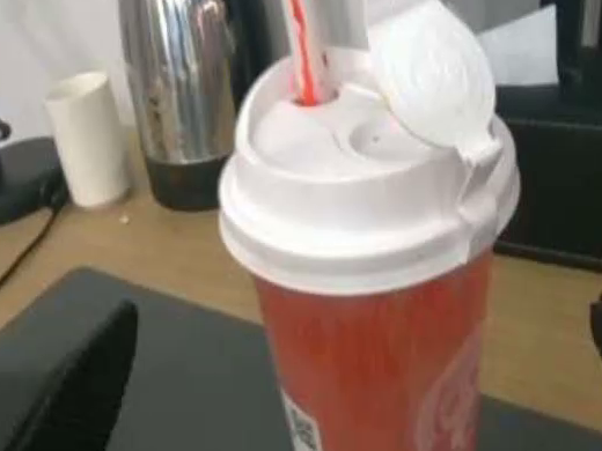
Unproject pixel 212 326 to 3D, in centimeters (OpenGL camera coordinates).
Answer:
(-6.9, -6.1, -44.4)

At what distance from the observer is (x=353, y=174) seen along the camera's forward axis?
14.2 centimetres

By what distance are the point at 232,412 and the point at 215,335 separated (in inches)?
2.75

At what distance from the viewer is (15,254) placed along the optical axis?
580 millimetres

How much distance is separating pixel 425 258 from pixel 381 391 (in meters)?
0.036

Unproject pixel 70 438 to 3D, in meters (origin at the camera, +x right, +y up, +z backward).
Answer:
(-0.039, -0.027, -0.095)

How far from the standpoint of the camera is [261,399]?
37.7cm

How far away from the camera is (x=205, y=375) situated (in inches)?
15.86

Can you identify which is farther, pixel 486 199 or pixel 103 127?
pixel 103 127

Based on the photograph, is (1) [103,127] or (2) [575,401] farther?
(1) [103,127]

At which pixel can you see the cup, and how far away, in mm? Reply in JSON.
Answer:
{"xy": [375, 415], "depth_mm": 161}

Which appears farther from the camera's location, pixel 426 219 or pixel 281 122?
pixel 281 122

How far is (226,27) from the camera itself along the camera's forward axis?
0.539 m

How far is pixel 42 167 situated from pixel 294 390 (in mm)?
585

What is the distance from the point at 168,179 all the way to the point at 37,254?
0.142 metres

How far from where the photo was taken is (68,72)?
87.8 centimetres

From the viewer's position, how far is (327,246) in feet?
0.456

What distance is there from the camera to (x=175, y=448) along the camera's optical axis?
0.358 metres
